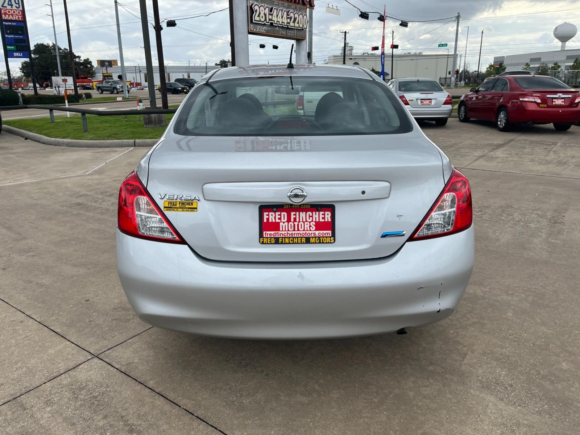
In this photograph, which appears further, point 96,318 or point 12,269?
point 12,269

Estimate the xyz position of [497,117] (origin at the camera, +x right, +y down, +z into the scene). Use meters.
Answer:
(5.71, -2.75, 13.11)

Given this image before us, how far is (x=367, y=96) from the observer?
325 cm

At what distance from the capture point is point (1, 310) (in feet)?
11.1

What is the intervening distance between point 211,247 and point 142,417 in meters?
0.90

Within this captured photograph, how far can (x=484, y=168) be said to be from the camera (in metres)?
8.27

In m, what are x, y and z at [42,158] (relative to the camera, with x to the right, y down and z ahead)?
(-5.23, -1.25, 10.10)

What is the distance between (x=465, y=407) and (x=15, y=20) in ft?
140

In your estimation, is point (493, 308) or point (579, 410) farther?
point (493, 308)

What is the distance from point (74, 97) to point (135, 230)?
37.1 m

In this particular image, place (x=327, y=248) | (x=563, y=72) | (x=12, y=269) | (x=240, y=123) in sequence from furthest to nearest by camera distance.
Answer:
(x=563, y=72), (x=12, y=269), (x=240, y=123), (x=327, y=248)

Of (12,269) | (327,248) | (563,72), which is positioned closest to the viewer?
(327,248)

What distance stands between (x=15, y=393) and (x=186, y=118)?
1802 mm

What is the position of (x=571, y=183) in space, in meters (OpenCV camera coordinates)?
(4.20, -0.51, 7.12)

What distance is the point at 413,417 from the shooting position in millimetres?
2287

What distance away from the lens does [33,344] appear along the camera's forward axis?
294cm

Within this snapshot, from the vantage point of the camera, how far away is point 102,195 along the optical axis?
670 cm

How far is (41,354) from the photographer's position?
2836 mm

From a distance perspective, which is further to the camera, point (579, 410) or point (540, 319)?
point (540, 319)

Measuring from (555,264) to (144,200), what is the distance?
3.53 metres

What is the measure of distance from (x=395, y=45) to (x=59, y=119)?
4456 centimetres

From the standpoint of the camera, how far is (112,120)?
56.2 ft

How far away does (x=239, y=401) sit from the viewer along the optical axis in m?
2.43
